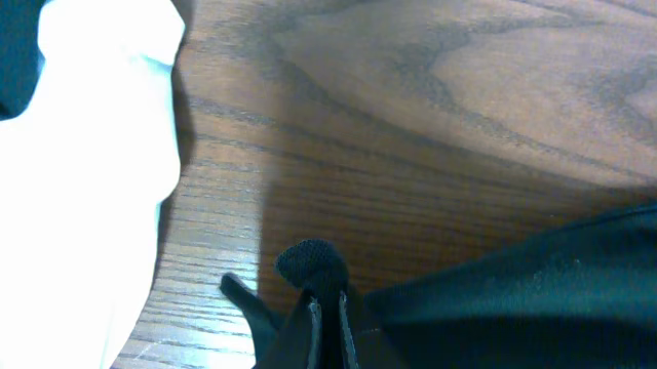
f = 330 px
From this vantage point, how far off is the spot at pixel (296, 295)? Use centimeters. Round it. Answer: Close to 18 centimeters.
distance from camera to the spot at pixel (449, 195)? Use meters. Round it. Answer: Its depth is about 0.18 meters.
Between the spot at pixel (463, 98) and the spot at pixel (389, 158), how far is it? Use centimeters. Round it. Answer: Just about 5 centimeters.
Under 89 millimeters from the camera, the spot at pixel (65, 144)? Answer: no
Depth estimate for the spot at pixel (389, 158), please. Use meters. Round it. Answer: Maybe 0.18 meters.
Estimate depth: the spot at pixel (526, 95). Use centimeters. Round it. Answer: The depth is 18 centimeters.
